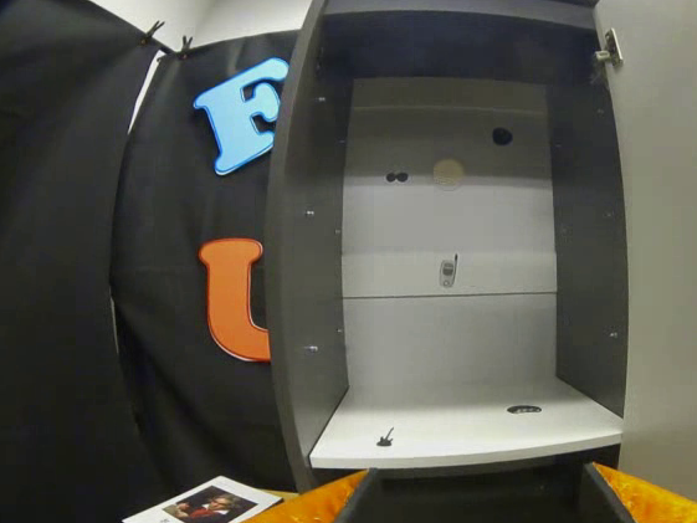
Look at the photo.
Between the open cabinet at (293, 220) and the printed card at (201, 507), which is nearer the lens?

Looks like the open cabinet.

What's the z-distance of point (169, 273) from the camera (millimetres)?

Somewhere near 861 mm.

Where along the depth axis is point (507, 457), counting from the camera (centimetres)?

Approximately 31 cm.

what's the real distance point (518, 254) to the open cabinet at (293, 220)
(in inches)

Somewhere around 14 in.

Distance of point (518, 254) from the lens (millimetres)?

Maybe 570 mm.

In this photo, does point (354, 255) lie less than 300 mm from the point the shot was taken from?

no

